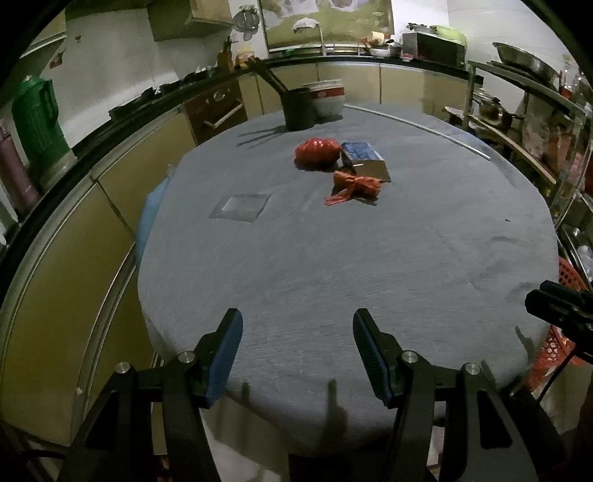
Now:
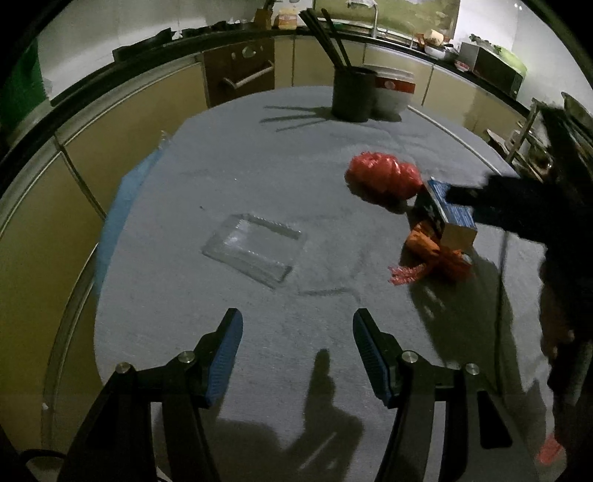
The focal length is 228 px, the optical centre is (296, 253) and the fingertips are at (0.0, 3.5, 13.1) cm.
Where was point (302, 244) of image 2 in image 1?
[267, 198]
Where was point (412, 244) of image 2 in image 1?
[336, 180]
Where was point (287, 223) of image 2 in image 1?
[258, 192]
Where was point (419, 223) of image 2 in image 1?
[341, 170]
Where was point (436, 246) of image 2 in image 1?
[350, 175]
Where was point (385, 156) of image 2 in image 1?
[312, 139]
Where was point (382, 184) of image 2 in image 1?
[313, 156]
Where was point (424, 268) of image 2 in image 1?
[347, 192]
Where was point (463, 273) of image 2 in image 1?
[374, 188]
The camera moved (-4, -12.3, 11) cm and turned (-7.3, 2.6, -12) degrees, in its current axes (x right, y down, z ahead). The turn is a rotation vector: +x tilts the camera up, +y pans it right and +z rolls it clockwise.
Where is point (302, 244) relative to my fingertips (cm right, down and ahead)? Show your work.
Match in image 1: (267, 198)
Lens distortion: small
Corrected for the turn = (267, 198) rotated by (7.3, -2.6, 12) degrees = (271, 160)
Shift in y = 160 - 244 = -84 px
Pixels from centre = 160 - 253 = -93 px
Depth = (focal length * move down - pixels from centre * move ahead) / shift = (228 * (-12.3) - (-93) * 11) / (-84) = (-2804.4 - (-1023)) / (-84) = -1781.4 / (-84) = 21.2 cm
Right of the camera = (x - centre x) * depth / focal length = (302 - 296) * 21.2 / 228 = 0.6 cm
Down from the camera = (y - centre y) * depth / focal length = (244 - 253) * 21.2 / 228 = -0.8 cm
From the fingertips = (right, down, depth) - fingertips = (0.6, -0.8, 21.2) - (0.0, 3.5, 13.1) = (0.6, -4.3, 8.1) cm
Between the fingers? no
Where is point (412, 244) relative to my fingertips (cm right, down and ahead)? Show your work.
Match in image 1: (336, 180)
Lens distortion: small
Corrected for the turn = (336, 180) rotated by (7.3, -2.6, 12) degrees = (345, 157)
Shift in y = 157 - 244 = -87 px
Pixels from centre = 157 - 253 = -96 px
Depth = (focal length * move down - pixels from centre * move ahead) / shift = (228 * (-12.3) - (-96) * 11) / (-87) = (-2804.4 - (-1056)) / (-87) = -1748.4 / (-87) = 20.1 cm
Right of the camera: about 11.4 cm
Down from the camera: about -0.9 cm
From the fingertips = (right, down, depth) - fingertips = (11.4, -0.9, 20.1) - (0.0, 3.5, 13.1) = (11.4, -4.4, 7.0) cm
Between the fingers? no
